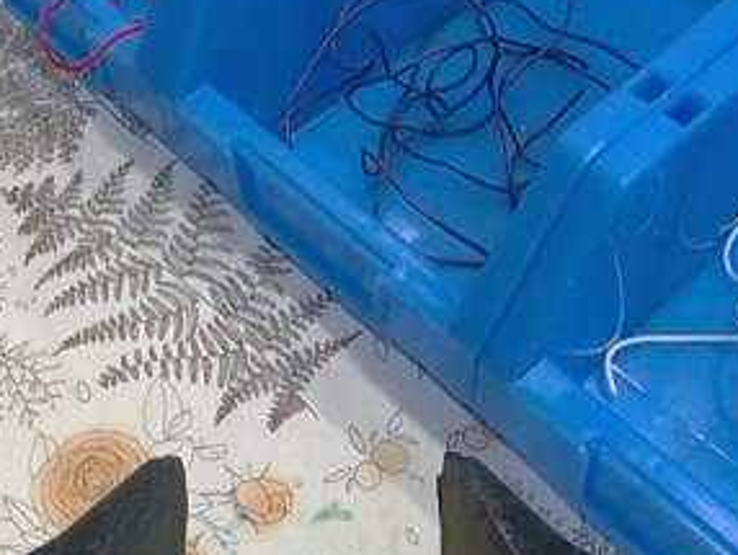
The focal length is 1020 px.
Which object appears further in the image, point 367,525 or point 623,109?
point 367,525

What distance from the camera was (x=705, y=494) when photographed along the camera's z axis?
0.880 ft

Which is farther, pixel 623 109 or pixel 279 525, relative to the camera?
pixel 279 525

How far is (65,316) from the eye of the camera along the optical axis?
368mm

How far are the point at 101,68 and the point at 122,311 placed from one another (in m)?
0.093

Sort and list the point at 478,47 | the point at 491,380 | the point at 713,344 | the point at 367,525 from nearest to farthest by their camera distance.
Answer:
the point at 491,380, the point at 367,525, the point at 713,344, the point at 478,47

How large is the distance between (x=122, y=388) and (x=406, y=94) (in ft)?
0.538

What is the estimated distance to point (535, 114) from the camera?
0.412 metres

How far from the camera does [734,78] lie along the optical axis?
0.273 m

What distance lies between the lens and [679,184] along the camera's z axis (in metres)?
0.283

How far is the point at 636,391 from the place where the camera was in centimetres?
34.2

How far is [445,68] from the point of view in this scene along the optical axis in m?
0.427

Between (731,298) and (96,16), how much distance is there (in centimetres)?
24.9

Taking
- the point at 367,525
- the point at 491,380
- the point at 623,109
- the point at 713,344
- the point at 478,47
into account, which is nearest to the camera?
the point at 623,109

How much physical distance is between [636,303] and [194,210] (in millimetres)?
170

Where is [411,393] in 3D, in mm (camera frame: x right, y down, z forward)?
(14, 40, 348)

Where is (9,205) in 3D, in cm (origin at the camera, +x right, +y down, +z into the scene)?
(-14.3, -2.8, 39.8)

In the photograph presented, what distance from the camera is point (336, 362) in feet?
1.165

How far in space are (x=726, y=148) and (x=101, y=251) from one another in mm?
223

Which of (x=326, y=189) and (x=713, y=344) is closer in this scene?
(x=326, y=189)

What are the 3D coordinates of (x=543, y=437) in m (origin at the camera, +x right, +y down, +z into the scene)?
(0.050, 0.046, 0.290)

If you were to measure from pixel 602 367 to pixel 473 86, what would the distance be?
5.36 inches

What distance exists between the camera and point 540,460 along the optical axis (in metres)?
0.302
